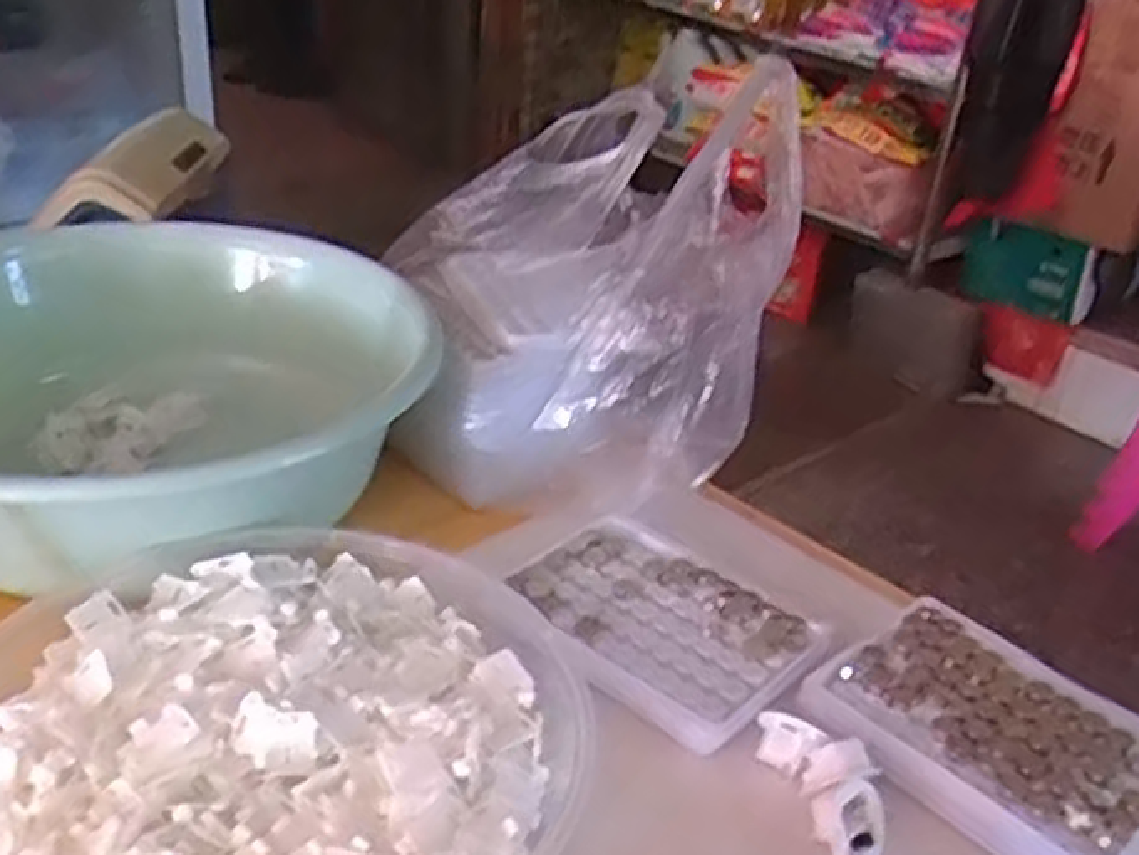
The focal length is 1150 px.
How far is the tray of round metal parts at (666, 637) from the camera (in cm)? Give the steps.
Edge pixels: (551, 550), (773, 700)
Actual span ≈ 11.9 cm
Span in pixels = √((773 - 551)² + (700 - 550)²) = 268 px
Depth = focal length × actual span / span in pixels = 1150 × 11.9 / 268 = 51.1 cm
